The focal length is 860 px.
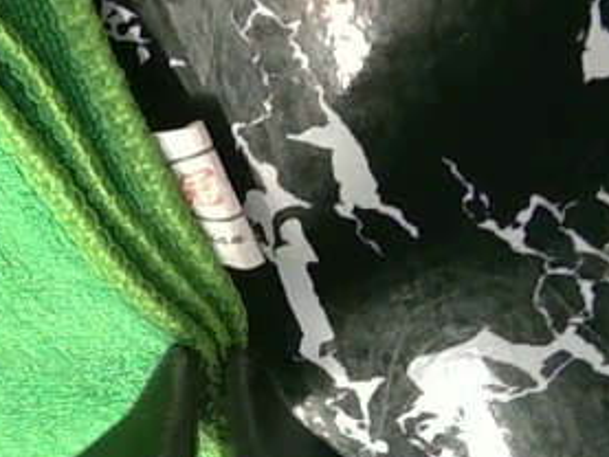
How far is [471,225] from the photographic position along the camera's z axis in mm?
120

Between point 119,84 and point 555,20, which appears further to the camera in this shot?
point 119,84

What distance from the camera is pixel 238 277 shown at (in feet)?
0.466

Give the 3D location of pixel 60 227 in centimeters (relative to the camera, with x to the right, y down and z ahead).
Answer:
(-3.7, 0.0, 12.9)

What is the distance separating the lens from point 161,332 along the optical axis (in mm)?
138

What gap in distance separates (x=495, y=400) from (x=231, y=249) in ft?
0.156

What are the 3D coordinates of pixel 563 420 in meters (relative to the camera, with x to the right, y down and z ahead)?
(0.039, 0.029, 0.134)

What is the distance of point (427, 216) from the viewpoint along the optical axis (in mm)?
121

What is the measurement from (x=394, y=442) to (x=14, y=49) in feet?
0.298

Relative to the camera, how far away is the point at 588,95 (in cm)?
10.3

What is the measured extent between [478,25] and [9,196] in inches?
2.85

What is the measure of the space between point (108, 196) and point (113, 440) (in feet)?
0.132

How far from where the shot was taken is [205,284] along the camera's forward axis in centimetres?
13.7

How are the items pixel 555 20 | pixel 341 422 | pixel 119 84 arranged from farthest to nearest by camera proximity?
pixel 341 422 > pixel 119 84 > pixel 555 20

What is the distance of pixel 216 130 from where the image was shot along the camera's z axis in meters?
0.126

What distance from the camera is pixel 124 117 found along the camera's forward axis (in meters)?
0.122

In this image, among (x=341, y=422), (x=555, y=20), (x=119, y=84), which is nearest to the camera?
(x=555, y=20)

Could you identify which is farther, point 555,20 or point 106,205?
point 106,205

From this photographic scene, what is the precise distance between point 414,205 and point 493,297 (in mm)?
18

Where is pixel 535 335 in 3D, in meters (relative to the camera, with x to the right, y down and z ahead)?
(0.033, 0.015, 0.126)

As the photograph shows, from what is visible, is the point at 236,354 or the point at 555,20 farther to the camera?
the point at 236,354

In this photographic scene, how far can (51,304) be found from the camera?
0.470ft
